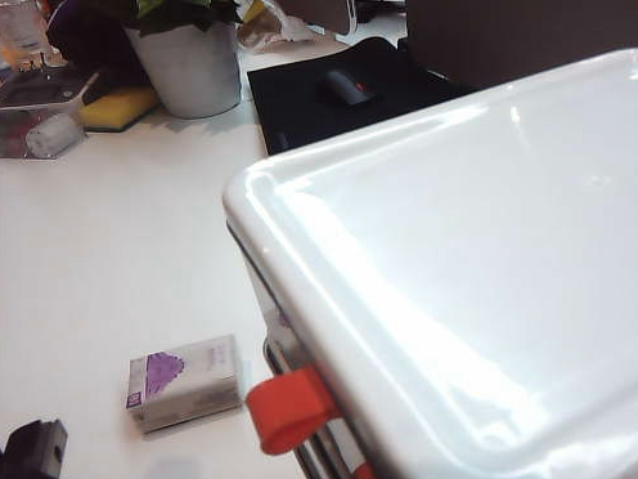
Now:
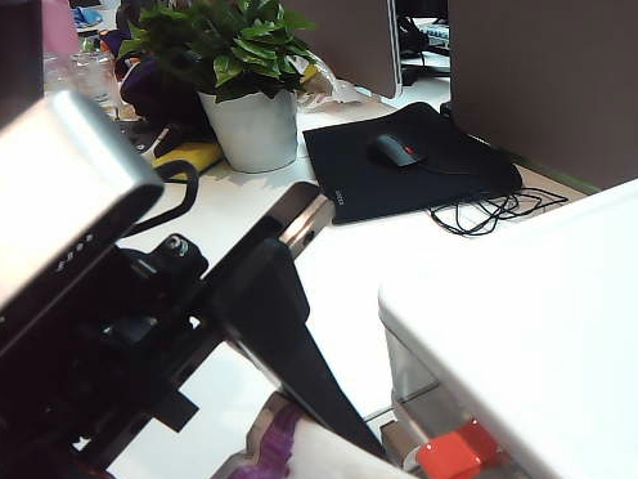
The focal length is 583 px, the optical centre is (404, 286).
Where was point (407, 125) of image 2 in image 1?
[359, 61]
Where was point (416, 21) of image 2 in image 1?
out of view
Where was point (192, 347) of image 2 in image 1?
moved
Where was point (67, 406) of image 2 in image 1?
out of view
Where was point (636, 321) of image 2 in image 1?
[573, 223]
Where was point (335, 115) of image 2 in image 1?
[285, 54]
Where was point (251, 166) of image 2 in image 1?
[189, 111]
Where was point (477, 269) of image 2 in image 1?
[364, 169]
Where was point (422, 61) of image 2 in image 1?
out of view
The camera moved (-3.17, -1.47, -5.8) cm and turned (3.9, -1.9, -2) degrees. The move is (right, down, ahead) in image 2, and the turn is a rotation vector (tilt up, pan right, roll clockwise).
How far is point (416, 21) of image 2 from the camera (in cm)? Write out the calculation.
Match in image 1: out of view, so can't triangulate
Depth by eye ≈ 161.7 cm
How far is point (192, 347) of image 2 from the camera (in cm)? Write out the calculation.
Match in image 1: it moved, so can't triangulate
Depth by eye ≈ 17.6 cm
